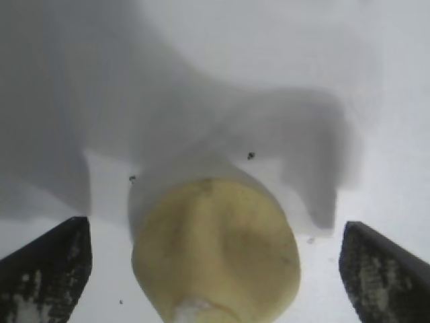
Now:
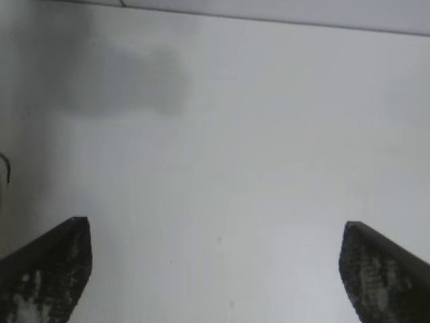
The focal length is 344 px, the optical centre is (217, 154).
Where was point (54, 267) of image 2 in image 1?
on the gripper
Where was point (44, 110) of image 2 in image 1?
out of view
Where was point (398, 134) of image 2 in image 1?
out of view
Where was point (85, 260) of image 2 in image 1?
on the gripper
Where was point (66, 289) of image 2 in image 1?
on the gripper
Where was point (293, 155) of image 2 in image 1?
out of view
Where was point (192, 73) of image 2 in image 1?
out of view
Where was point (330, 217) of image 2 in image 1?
out of view
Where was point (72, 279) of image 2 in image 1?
on the gripper
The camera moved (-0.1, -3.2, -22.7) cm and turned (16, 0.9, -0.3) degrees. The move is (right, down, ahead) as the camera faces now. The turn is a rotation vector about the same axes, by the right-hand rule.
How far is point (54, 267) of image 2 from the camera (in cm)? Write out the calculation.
In image 1: it moves with the camera, so can't triangulate
Estimated depth ≈ 9.6 cm
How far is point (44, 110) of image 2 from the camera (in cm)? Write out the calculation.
In image 1: out of view, so can't triangulate
Estimated depth ≈ 36.4 cm
